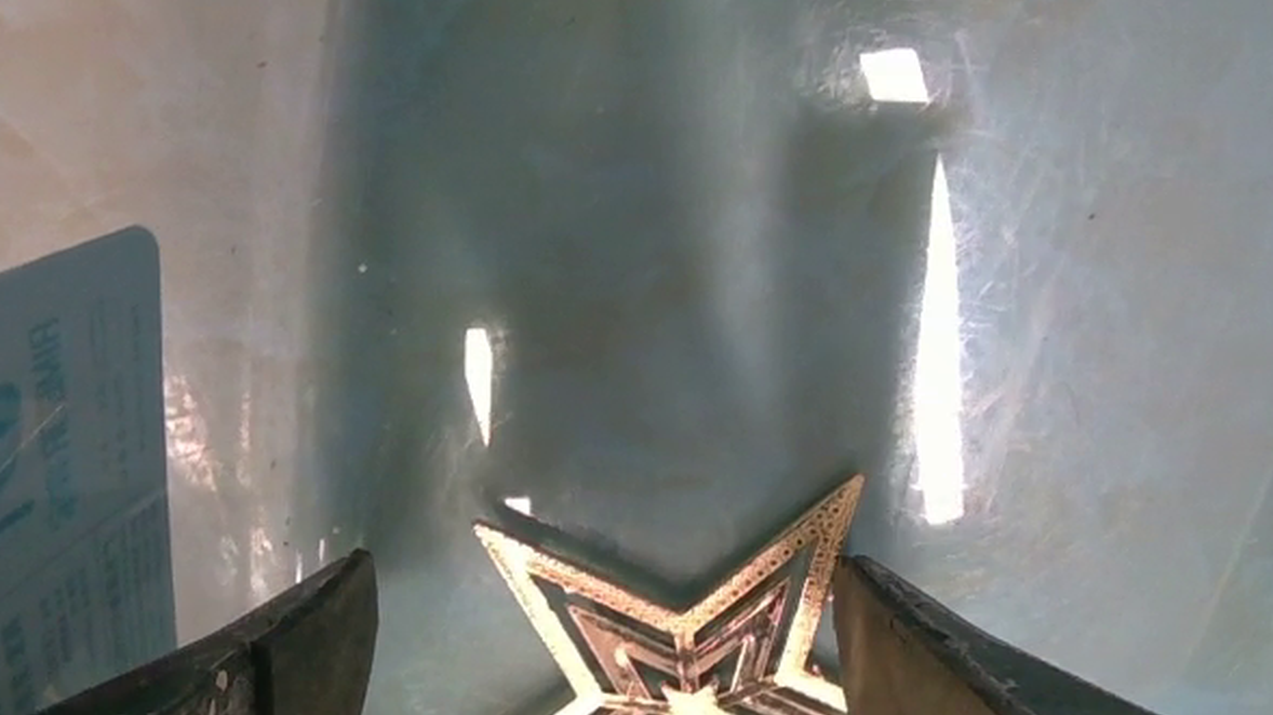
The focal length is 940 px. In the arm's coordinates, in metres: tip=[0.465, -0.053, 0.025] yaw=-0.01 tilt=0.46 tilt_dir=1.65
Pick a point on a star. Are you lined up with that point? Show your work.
Star: pixel (705, 709)
Spot straight below the gripper: (604, 557)
Offset right in the image ≈ 0.017 m
Offset up in the image ≈ -0.029 m
Image right, in the arm's axes = (cos(yaw), sin(yaw)) = (cos(-0.01), sin(-0.01)) = (1.000, -0.010)
Image up, in the arm's axes = (-sin(yaw), cos(yaw)) = (0.010, 1.000)
Move = offset right × image right + offset up × image up = 0.017 × (1.000, -0.010) + (-0.029) × (0.010, 1.000) = (0.017, -0.029) m
New position = tip + move = (0.465, -0.053) + (0.017, -0.029) = (0.482, -0.082) m
Distance to move = √(0.017² + (-0.029)²) = 0.034 m
Lined up (within 0.02 m)? 0.034 ≥ 0.02, so no
